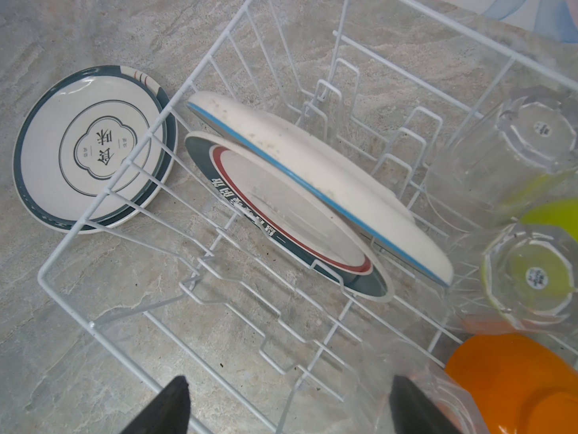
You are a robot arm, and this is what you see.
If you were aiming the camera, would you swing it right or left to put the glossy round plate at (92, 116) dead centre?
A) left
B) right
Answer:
A) left
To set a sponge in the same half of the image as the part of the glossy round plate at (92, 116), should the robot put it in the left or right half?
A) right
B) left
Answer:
B) left
